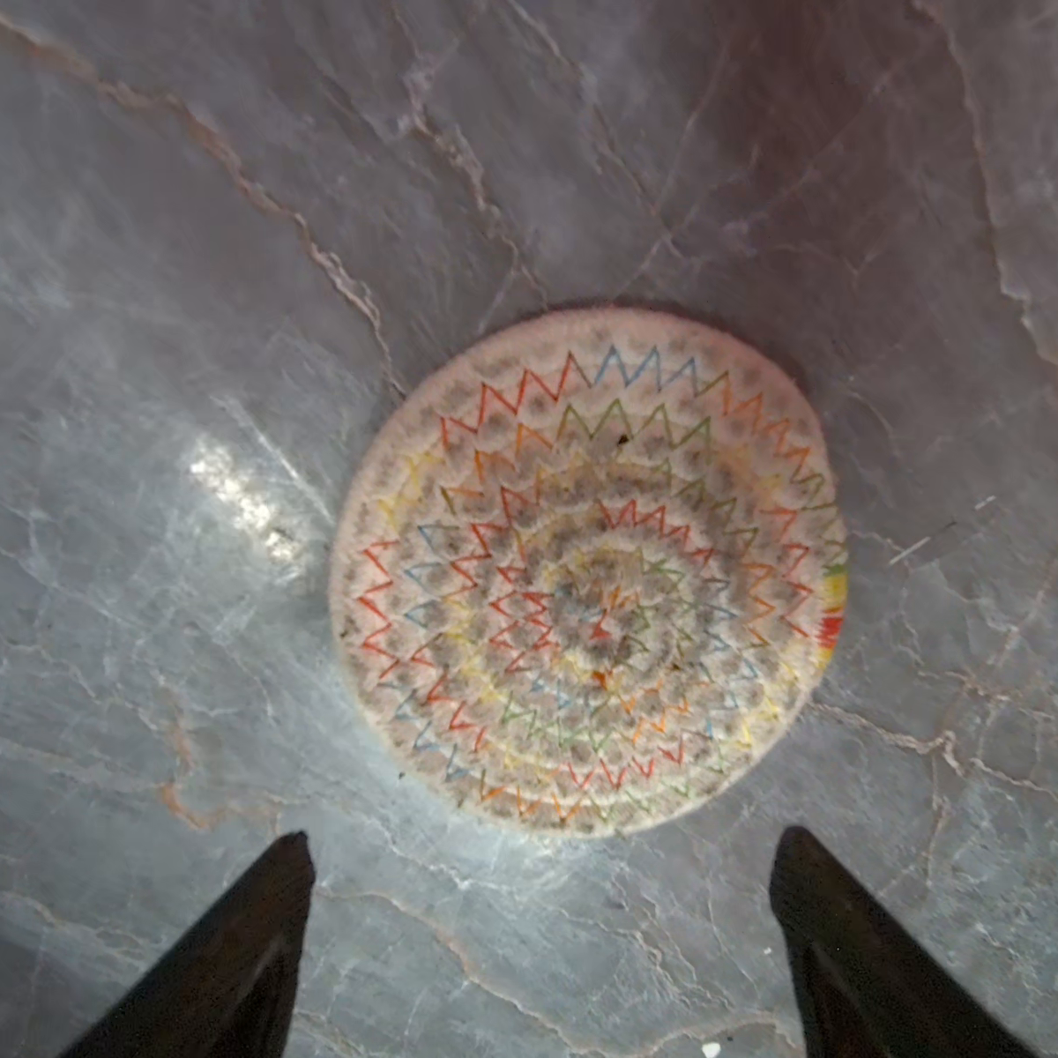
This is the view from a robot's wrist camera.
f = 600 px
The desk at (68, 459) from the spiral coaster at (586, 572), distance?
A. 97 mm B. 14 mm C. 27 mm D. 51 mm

A.

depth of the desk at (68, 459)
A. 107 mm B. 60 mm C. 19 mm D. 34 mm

A.

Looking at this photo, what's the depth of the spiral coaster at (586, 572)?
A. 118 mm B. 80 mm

A.

